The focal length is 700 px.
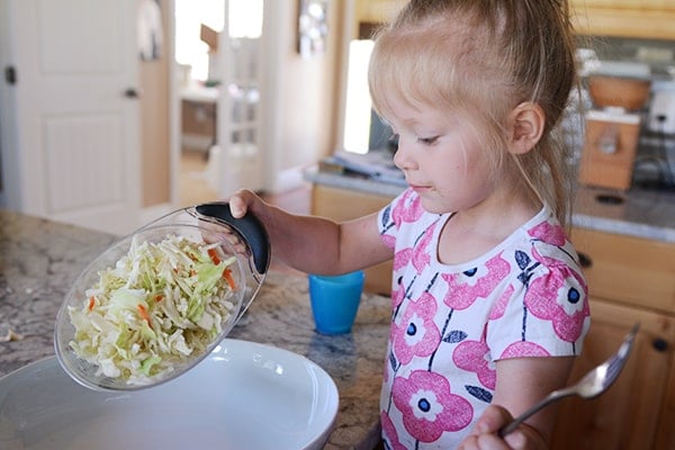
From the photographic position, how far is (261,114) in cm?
580

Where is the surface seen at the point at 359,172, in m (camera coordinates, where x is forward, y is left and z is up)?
(2.11, -0.07, 0.16)

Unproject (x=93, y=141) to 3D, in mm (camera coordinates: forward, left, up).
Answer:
(3889, 1353, 466)

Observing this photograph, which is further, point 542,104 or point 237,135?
point 237,135

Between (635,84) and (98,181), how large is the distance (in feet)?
9.51

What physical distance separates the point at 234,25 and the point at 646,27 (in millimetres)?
3844

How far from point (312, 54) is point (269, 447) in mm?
5636

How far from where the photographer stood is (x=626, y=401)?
1.74 meters

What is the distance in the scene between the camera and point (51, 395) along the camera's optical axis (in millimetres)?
754

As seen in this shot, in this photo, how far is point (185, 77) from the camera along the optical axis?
25.1 feet

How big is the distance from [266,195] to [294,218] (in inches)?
194

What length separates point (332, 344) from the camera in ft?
3.28

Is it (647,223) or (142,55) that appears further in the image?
(142,55)

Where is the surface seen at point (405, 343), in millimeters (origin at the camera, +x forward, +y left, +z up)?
(865, -84, -147)

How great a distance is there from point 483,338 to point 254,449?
10.9 inches

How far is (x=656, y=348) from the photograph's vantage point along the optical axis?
1695 mm

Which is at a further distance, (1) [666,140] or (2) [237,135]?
(2) [237,135]

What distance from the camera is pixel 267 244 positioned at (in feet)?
2.57

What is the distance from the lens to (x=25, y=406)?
728 millimetres

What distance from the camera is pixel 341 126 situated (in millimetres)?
6641

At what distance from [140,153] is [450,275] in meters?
3.75

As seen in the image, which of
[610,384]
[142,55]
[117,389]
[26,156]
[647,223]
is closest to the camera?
[610,384]

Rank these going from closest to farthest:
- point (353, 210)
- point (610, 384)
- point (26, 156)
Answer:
point (610, 384) < point (353, 210) < point (26, 156)
